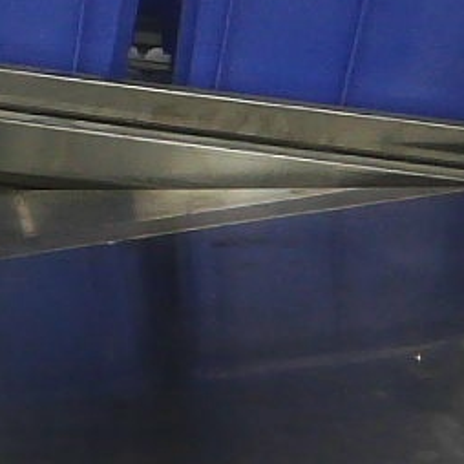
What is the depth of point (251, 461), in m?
0.336
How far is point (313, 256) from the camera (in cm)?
76.4
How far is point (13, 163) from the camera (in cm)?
65.9
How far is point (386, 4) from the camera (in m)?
0.687
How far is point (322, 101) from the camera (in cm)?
71.3
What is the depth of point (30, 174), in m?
0.663
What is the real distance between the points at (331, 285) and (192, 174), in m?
0.178
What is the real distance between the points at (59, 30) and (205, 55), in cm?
11.6
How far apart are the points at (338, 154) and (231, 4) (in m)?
0.141
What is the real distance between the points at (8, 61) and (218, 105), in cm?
17.0
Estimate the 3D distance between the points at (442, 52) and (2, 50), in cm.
34.2
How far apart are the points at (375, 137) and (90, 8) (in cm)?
23.9
